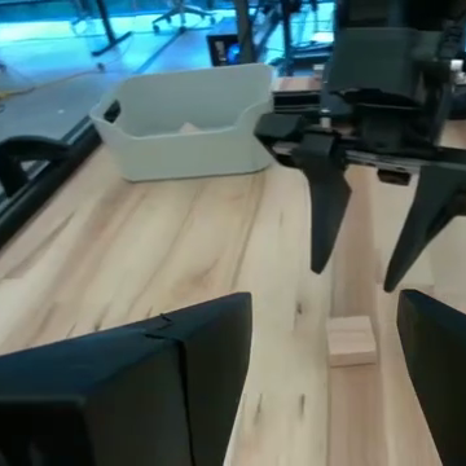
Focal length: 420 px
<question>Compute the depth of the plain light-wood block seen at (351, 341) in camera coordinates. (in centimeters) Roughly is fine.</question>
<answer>28 cm</answer>
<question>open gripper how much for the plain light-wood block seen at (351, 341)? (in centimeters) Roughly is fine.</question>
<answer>3 cm</answer>
